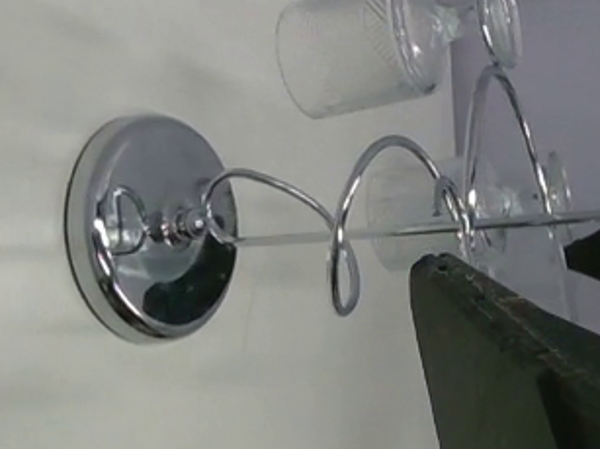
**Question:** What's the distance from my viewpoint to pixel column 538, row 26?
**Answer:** 99.2 centimetres

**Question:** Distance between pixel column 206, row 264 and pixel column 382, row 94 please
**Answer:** 18.0 centimetres

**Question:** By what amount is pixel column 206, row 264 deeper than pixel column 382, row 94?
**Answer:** 11.0 centimetres

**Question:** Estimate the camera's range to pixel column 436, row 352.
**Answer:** 13.4 centimetres

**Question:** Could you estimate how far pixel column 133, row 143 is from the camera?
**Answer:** 46.4 centimetres

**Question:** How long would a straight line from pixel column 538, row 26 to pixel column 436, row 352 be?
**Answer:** 94.4 centimetres

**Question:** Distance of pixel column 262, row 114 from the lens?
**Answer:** 62.1 centimetres

